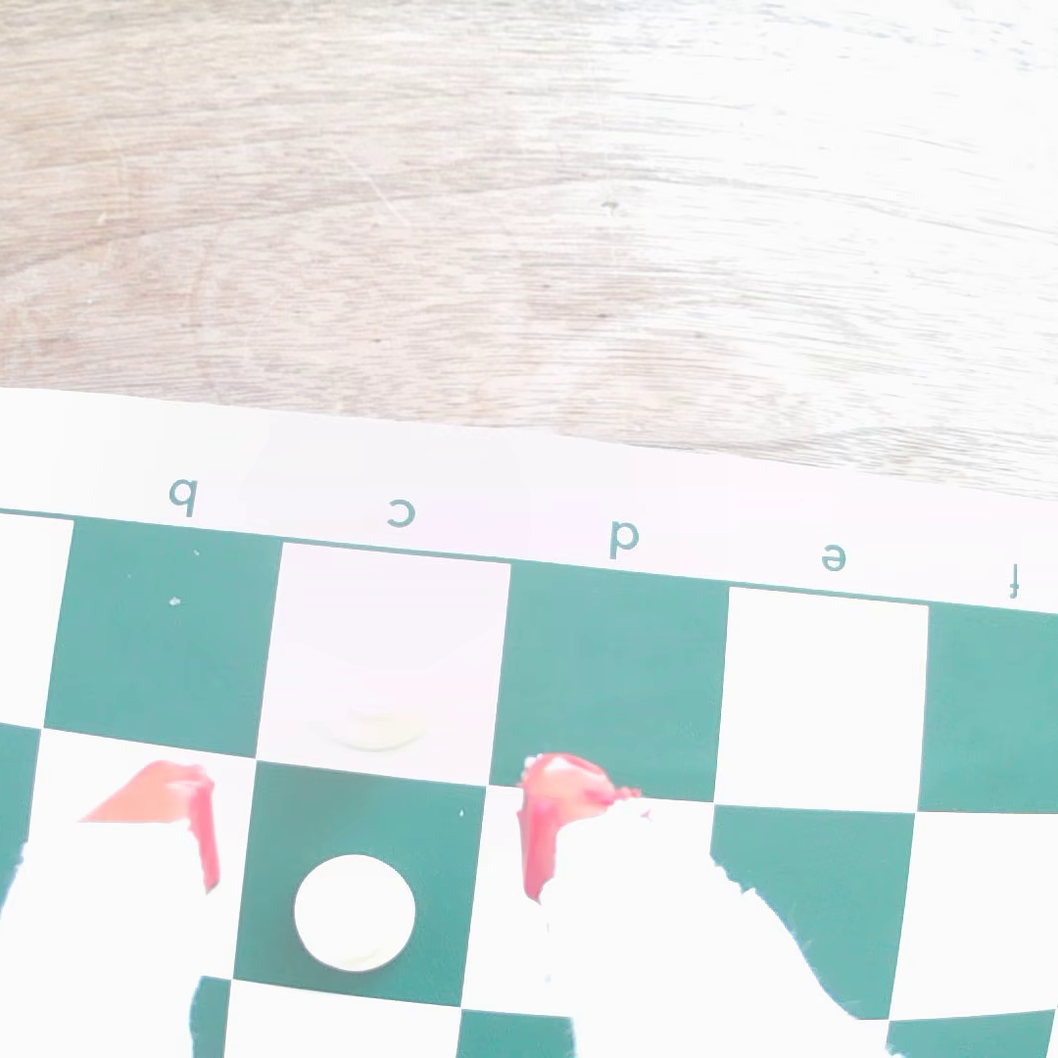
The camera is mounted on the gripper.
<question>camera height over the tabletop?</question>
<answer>19.5 cm</answer>
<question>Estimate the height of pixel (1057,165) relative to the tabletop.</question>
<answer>0.0 cm</answer>
